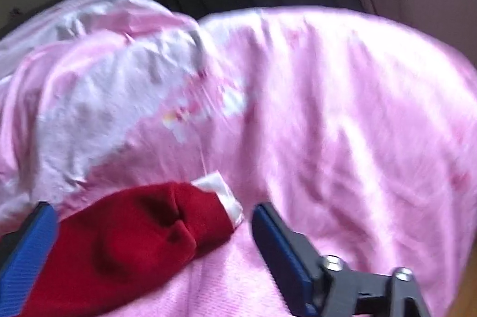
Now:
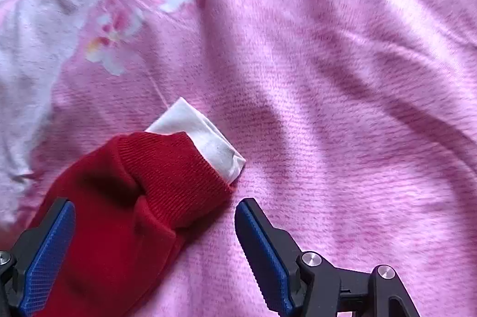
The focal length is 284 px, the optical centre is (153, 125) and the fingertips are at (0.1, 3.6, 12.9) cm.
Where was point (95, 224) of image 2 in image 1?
[139, 230]
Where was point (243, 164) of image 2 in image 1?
[242, 219]
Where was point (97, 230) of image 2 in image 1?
[140, 234]
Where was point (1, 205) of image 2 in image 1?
[46, 196]
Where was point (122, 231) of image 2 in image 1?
[158, 238]
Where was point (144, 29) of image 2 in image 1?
[207, 120]
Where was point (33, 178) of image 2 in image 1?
[84, 186]
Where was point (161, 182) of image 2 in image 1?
[196, 215]
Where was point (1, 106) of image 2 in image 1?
[79, 124]
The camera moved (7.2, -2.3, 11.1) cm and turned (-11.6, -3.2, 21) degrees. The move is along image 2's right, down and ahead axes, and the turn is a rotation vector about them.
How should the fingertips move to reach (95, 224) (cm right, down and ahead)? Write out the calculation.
Same point in image 1: (139, 230)
Lens distortion: too large to triangulate
Estimated depth ~ 18.5 cm
Right of the camera ~ -4.0 cm
Down from the camera ~ 6.9 cm
Offset = (right, down, depth) - fingertips = (-4.0, 6.9, 18.5) - (0.1, 3.6, 12.9) = (-4.1, 3.3, 5.6) cm
Would the fingertips close on that exact spot? no
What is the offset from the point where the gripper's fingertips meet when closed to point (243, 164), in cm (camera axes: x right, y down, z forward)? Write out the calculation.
Same point in image 1: (242, 219)
Lens distortion: too large to triangulate
Estimated depth ~ 16.0 cm
Right of the camera ~ 5.3 cm
Down from the camera ~ 2.3 cm
Offset = (right, down, depth) - fingertips = (5.3, 2.3, 16.0) - (0.1, 3.6, 12.9) = (5.2, -1.3, 3.1) cm
Would the fingertips close on that exact spot? no
